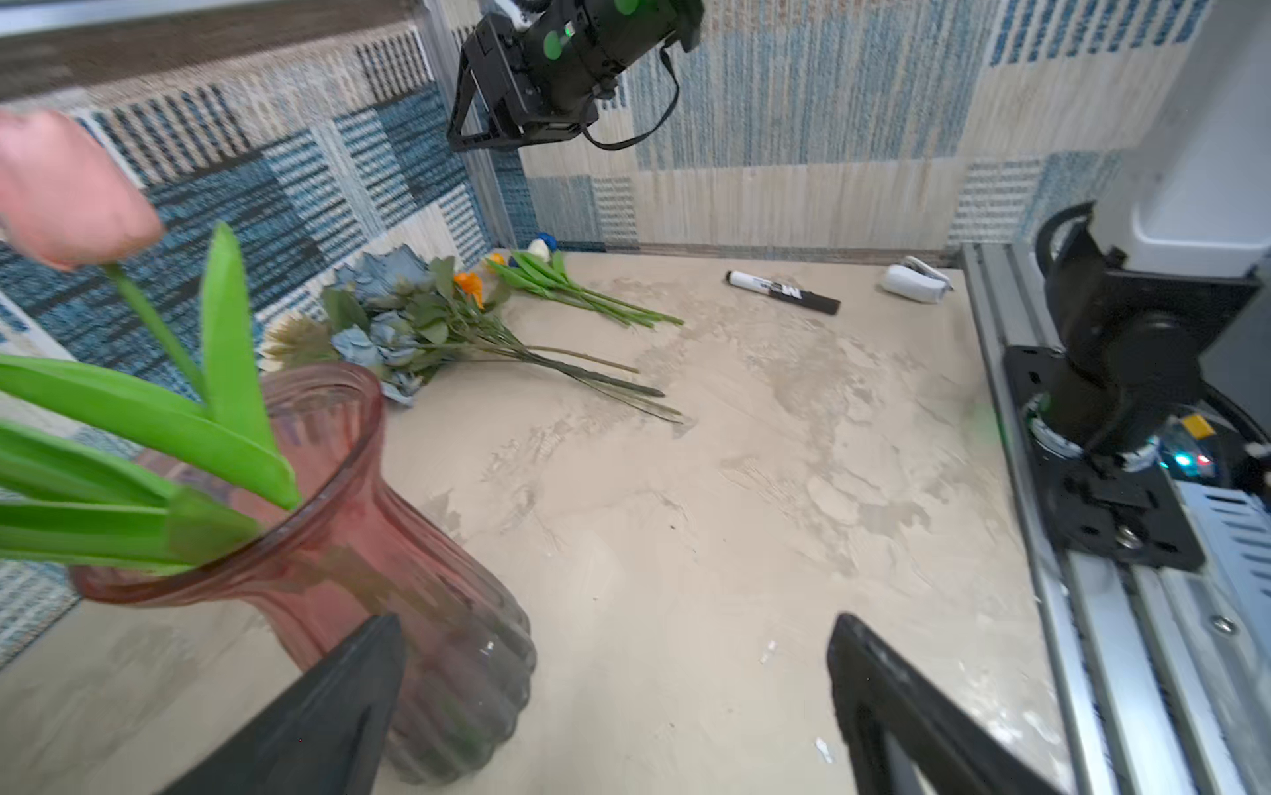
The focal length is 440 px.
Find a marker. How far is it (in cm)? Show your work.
Location: (788, 293)
Edges: (726, 275), (838, 308)
Span in pixels = √((838 − 726)² + (308 − 275)²) = 117 px
Actual span ≈ 14.1 cm
Distance from the camera = focal length × actual span / span in pixels = 440 × 14.1 / 117 = 53.0 cm
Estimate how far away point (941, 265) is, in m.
0.580
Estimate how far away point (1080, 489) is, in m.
0.301
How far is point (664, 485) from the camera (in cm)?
37.9
